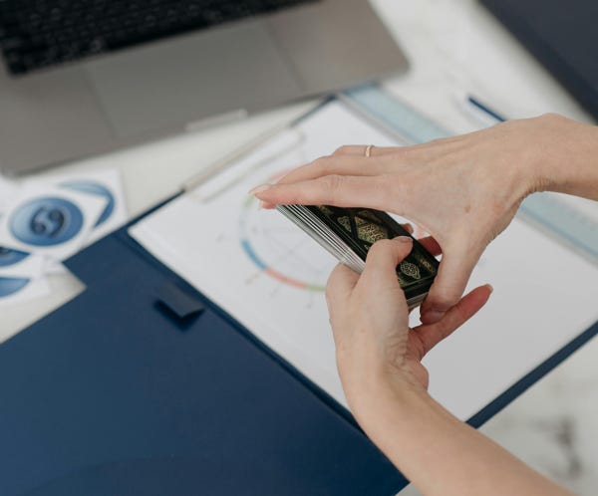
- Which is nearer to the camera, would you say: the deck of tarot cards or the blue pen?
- the deck of tarot cards
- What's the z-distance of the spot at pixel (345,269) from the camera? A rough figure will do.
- It's roughly 885 mm from the lens.
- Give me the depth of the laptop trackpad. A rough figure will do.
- Roughly 1152 mm from the viewpoint.
